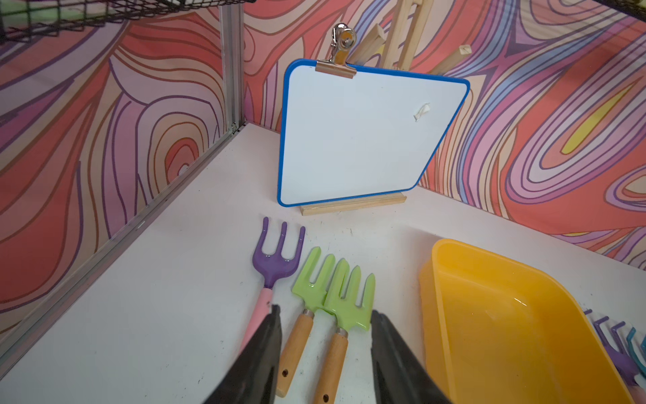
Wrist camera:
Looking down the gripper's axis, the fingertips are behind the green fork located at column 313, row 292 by 17.6 centimeters.
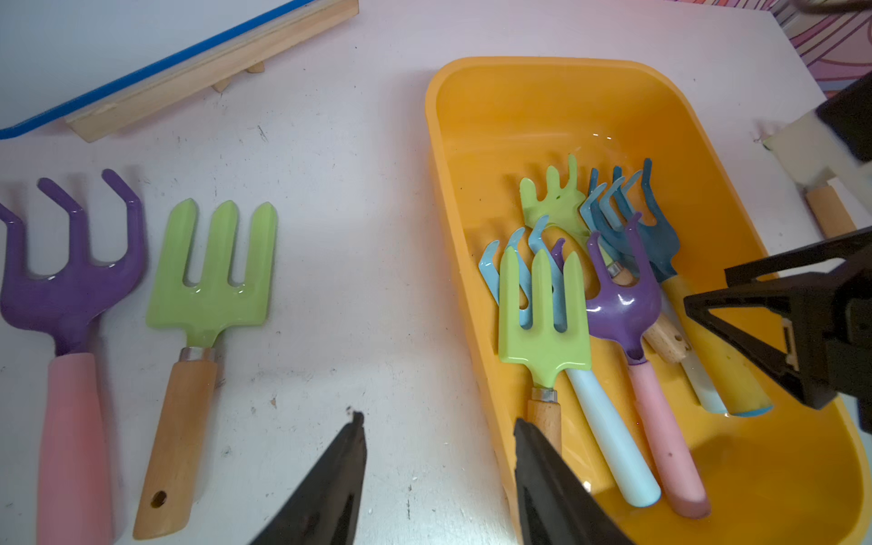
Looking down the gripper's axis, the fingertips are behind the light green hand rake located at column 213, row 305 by 10.8 centimeters.
